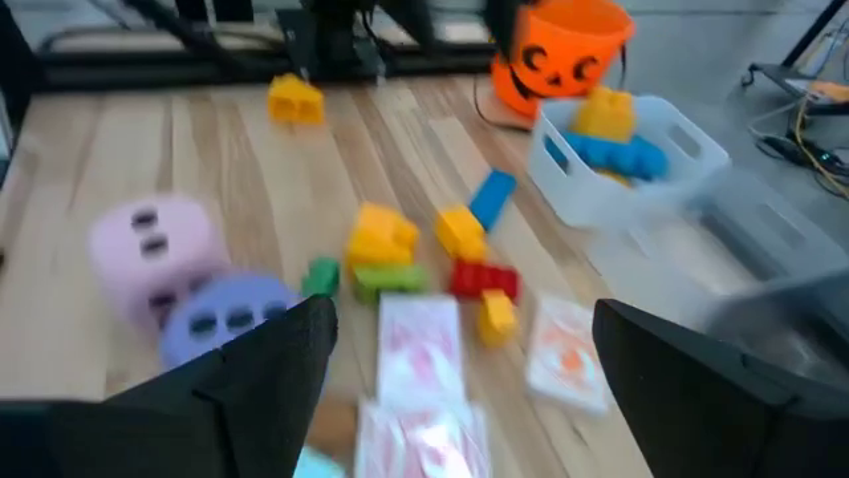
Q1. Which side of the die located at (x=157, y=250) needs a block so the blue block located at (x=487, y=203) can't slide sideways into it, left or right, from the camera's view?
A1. Right.

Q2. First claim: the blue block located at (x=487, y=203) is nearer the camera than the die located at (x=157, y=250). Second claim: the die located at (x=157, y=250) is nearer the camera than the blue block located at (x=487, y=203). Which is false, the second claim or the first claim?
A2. The first claim.

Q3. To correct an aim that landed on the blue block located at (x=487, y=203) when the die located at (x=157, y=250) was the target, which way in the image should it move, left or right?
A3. Left.

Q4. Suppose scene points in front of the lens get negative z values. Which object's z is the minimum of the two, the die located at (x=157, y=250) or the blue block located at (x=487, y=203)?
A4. The blue block.

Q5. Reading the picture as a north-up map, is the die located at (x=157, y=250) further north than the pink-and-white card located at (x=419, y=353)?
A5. Yes.

